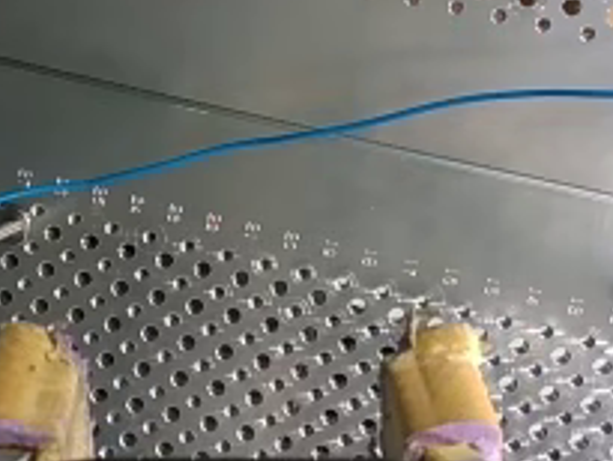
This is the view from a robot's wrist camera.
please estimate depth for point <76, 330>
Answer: 460 millimetres.
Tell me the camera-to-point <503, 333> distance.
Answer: 450 millimetres.
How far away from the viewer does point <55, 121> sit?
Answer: 441 millimetres.
